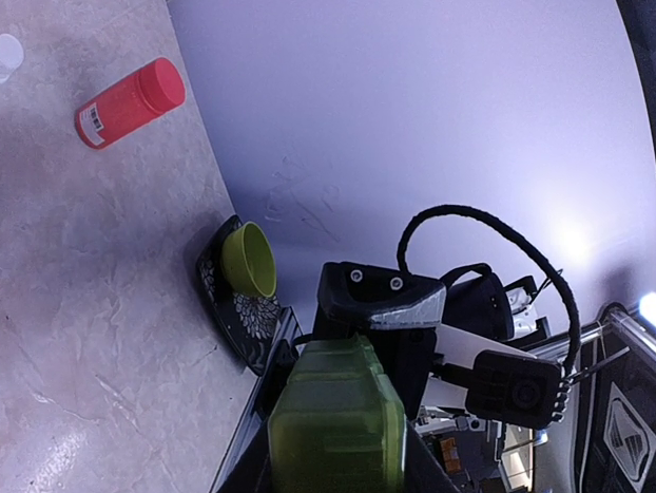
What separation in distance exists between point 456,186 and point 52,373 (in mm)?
683

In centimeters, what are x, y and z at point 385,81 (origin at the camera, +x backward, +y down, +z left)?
(-63.6, -30.3, -10.5)

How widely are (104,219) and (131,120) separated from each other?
9.8 cm

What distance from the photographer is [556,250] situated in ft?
2.290

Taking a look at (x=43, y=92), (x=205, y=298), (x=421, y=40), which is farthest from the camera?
(x=421, y=40)

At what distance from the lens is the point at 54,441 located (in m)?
0.186

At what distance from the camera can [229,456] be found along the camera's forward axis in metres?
0.389

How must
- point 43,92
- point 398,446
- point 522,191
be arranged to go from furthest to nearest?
point 522,191, point 43,92, point 398,446

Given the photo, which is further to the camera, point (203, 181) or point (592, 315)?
point (592, 315)

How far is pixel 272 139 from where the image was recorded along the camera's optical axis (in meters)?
0.691

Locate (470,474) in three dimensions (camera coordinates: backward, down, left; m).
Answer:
(-3.080, 2.295, -1.433)

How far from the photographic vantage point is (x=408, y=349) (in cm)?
19.1

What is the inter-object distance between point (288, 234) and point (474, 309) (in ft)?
1.727

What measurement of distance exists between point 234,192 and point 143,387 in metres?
0.488

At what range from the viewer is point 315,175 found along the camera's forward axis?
0.705 m

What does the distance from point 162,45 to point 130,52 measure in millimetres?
122

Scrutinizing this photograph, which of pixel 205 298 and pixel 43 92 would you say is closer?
pixel 43 92

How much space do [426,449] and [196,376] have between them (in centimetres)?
37.8

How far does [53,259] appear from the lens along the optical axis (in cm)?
24.2

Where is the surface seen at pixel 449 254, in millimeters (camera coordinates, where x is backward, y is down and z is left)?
(-726, 17, -246)

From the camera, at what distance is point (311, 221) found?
28.94 inches

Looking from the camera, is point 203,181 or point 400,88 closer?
point 203,181

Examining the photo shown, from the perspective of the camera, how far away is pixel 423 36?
0.603 m
